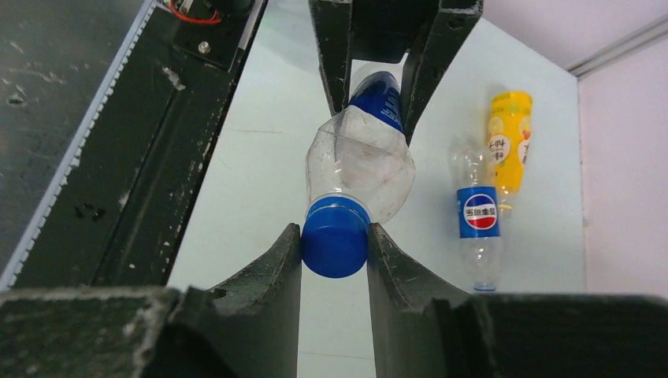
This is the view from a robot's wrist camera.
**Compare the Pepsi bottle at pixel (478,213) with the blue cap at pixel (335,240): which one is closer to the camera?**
the blue cap

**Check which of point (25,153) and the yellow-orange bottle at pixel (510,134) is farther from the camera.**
the yellow-orange bottle at pixel (510,134)

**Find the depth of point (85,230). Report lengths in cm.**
about 33.8cm

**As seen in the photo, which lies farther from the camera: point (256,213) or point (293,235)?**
point (256,213)

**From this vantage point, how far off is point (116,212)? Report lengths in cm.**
about 35.3cm

